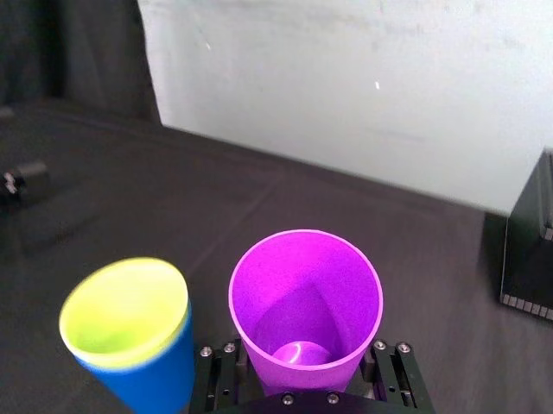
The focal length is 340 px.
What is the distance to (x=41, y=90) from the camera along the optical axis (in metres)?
0.696

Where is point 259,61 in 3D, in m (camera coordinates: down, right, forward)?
(-0.329, -0.044, 0.739)

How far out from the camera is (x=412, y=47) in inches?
22.83

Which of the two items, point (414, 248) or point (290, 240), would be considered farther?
point (414, 248)

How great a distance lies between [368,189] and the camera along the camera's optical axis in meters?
0.437

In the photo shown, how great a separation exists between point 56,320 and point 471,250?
392 millimetres

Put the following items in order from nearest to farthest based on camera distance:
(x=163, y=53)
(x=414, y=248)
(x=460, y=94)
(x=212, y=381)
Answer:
1. (x=212, y=381)
2. (x=414, y=248)
3. (x=460, y=94)
4. (x=163, y=53)

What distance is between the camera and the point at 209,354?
149 mm

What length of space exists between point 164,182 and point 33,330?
0.226 m

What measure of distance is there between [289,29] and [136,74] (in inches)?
13.85

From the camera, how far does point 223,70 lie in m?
0.796

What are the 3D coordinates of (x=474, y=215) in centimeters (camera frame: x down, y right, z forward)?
(0.3, 22.8, 39.5)

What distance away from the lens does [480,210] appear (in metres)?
0.402

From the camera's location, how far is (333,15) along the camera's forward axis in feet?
2.017

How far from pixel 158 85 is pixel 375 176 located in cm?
63.1

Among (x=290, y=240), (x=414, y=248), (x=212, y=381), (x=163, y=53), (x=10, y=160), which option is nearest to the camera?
(x=212, y=381)

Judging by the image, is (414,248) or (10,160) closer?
(414,248)

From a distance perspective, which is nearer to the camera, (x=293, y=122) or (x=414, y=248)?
(x=414, y=248)

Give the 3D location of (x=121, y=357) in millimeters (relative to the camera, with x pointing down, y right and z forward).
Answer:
(68, -74, 157)

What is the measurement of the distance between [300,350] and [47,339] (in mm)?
209

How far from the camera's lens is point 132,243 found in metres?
0.354

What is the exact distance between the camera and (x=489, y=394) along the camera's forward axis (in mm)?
235

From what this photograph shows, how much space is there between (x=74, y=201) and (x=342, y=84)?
517mm
